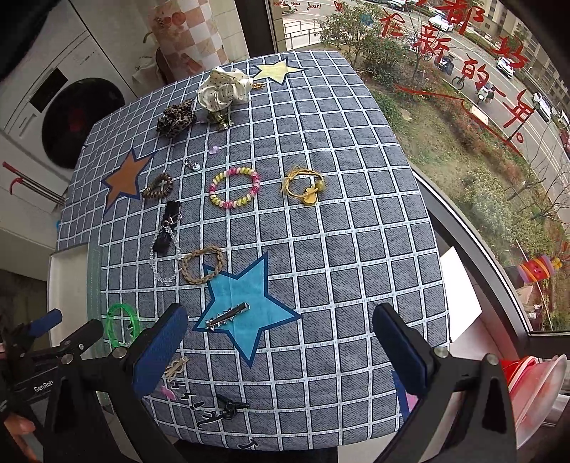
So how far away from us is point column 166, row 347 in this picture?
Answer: 8.2 cm
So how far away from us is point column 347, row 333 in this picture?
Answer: 23.4 cm
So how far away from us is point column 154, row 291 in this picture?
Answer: 27.6 cm
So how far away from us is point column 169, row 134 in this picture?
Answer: 32.0 cm
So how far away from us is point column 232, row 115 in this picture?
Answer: 34.6 cm
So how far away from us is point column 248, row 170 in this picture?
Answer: 30.2 cm
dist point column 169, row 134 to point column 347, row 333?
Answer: 41.7 cm
